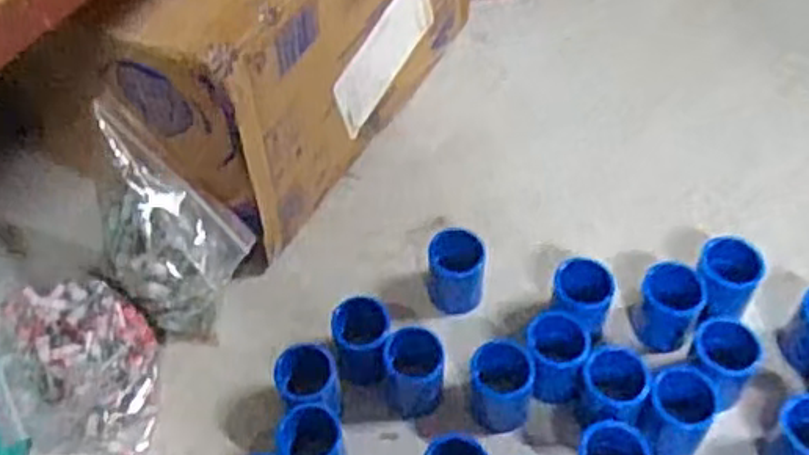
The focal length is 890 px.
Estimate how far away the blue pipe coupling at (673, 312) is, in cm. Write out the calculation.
Opposite edges: (667, 261), (667, 352)
Real size ~ 6.0 cm
Size in pixels = 352 - 261 = 91 px
Depth = focal length * real size / size in pixels = 890 * 6.0 / 91 = 58.7 cm
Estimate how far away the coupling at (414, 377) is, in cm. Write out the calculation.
Opposite edges: (414, 326), (414, 417)
Real size ~ 5.9 cm
Size in pixels = 417 - 326 = 91 px
Depth = focal length * real size / size in pixels = 890 * 5.9 / 91 = 57.7 cm
